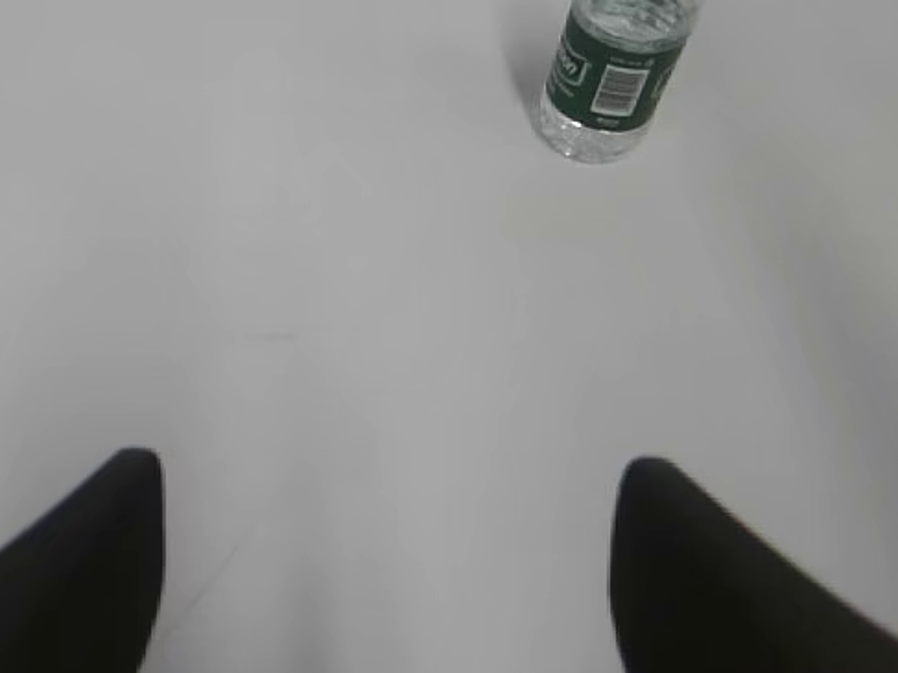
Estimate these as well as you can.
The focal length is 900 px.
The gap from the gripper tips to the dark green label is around 36.3 cm.
